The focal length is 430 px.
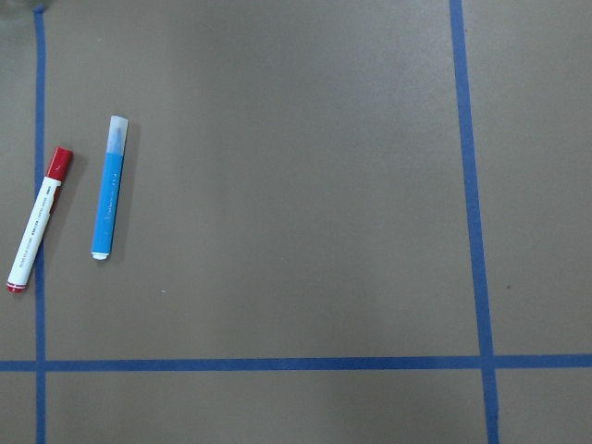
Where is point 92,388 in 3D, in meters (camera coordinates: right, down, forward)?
(-0.186, 0.153, 0.387)

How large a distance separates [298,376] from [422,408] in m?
0.101

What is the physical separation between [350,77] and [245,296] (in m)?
0.212

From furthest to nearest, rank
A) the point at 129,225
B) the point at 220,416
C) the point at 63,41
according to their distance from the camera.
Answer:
1. the point at 63,41
2. the point at 129,225
3. the point at 220,416

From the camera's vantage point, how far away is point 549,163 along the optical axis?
33.7 cm

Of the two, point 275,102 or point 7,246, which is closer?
point 275,102

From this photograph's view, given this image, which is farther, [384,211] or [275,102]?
[275,102]

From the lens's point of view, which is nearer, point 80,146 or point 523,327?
point 523,327

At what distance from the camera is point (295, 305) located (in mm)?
361

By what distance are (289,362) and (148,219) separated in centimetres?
18.1

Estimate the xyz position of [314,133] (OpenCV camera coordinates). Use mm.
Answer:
(16, -76, 373)

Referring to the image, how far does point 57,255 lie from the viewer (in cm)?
40.7

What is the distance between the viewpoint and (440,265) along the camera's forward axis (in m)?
0.344

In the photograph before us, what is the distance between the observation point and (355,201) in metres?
0.361

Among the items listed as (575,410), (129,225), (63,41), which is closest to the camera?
(575,410)

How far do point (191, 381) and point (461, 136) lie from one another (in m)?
0.309

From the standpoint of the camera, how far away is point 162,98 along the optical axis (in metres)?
0.404

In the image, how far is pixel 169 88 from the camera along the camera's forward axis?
0.403 meters

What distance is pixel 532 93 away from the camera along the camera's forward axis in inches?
13.55

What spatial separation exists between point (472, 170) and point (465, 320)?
12.0 centimetres

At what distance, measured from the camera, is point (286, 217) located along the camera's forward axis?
371 mm

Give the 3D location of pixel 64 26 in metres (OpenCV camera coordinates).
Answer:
(-0.235, -0.197, 0.430)

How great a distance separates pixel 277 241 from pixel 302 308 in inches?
2.39
